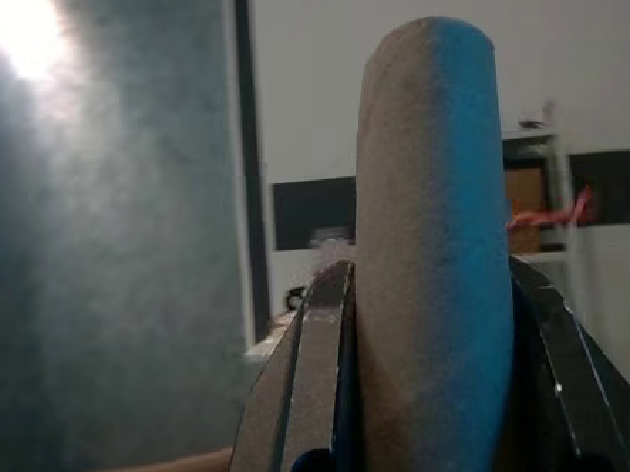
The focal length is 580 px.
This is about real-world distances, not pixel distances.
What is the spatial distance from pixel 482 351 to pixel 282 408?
25 millimetres

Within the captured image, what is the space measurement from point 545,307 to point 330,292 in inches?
1.18

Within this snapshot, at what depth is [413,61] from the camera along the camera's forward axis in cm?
8.5

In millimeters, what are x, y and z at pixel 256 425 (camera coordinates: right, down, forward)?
(-6, 22, 69)

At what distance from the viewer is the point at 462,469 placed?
0.068m

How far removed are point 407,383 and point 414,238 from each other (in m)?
0.018

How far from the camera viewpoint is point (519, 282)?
0.271 ft

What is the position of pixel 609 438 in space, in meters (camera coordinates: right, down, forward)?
(0.031, 0.022, 0.060)

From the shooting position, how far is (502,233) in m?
0.080

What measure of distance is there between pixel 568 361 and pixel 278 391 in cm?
3.5

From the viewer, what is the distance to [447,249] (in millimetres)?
74

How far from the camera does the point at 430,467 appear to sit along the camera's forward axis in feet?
0.225

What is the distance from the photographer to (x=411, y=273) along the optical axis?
7.4 cm

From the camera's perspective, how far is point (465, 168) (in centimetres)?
7.9

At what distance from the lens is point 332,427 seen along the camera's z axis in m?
0.065

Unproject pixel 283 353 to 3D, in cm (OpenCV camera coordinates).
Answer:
(-0.4, 1.5, 7.6)

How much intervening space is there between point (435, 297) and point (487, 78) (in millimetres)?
37
